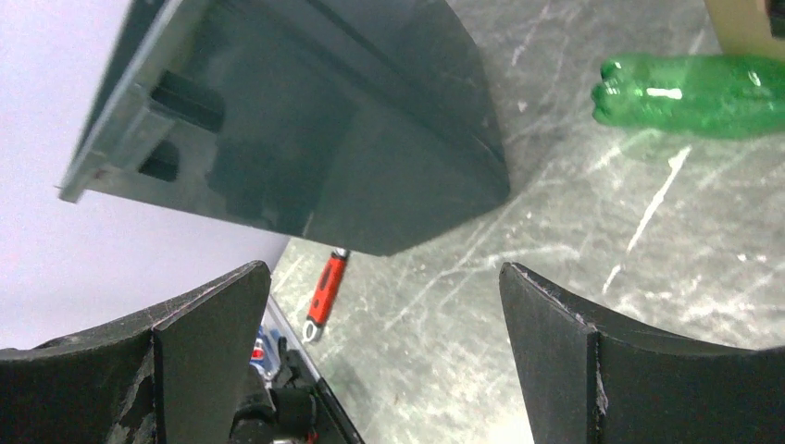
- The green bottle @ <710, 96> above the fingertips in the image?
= yes
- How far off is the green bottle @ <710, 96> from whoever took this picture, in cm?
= 28.9
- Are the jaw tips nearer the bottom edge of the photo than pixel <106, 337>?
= no
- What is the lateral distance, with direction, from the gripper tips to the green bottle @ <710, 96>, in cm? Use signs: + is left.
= -23.1
